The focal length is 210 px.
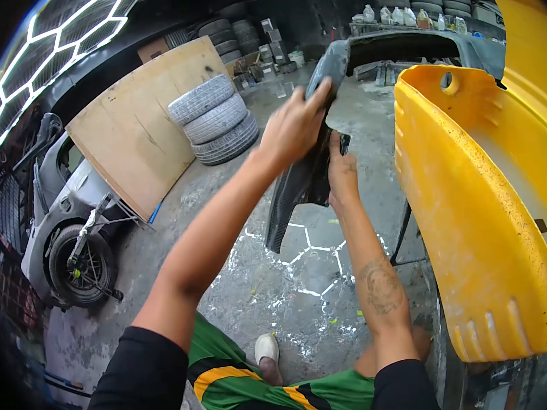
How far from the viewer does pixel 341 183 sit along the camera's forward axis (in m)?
0.33

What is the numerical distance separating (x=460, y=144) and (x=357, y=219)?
0.679 feet

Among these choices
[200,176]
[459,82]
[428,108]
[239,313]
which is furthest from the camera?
[200,176]

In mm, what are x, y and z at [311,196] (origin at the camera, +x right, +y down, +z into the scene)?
(71, -17, 391)

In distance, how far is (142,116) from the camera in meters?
1.62

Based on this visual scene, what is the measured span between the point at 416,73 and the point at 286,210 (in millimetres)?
335

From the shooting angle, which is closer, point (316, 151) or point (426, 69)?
point (426, 69)

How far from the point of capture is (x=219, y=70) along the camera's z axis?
226.5cm

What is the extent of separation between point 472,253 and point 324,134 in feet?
0.99

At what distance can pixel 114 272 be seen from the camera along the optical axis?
141.7 cm

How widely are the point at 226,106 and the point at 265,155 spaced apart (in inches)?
61.33

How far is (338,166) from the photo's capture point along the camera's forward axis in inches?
13.19

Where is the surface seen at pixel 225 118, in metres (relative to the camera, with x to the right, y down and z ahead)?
(-0.411, -0.710, 1.597)

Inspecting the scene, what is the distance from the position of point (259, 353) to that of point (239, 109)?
5.796 feet

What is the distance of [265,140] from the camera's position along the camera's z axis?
314mm

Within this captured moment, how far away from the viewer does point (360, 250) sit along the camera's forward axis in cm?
30.4

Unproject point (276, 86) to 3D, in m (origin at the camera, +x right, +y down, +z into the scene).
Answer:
(0.006, -2.328, 3.651)

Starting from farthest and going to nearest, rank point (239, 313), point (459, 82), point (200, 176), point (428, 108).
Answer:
point (200, 176) → point (239, 313) → point (459, 82) → point (428, 108)

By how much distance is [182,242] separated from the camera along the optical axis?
0.821ft

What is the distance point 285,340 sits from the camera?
2.455 ft

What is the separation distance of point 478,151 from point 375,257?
0.23m

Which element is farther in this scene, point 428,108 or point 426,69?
point 426,69
